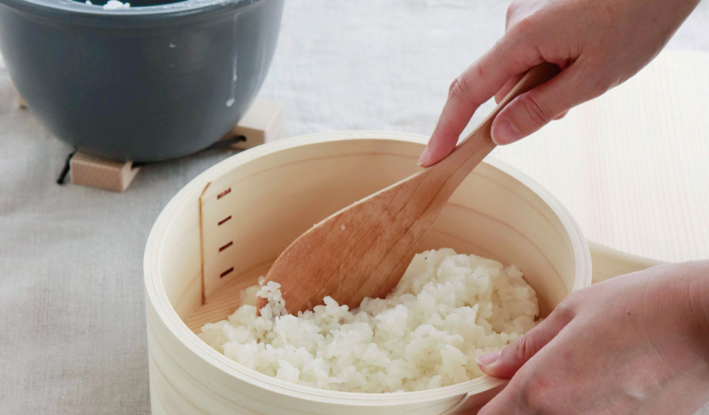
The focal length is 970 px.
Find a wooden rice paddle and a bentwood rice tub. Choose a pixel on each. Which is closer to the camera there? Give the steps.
Wooden rice paddle: at (382, 227), depth ≈ 47.5 cm
Bentwood rice tub: at (283, 214), depth ≈ 52.5 cm
Depths: 47.5 < 52.5
Answer: wooden rice paddle
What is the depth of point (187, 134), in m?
0.617
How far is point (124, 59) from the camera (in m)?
0.553
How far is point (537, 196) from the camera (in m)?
0.477
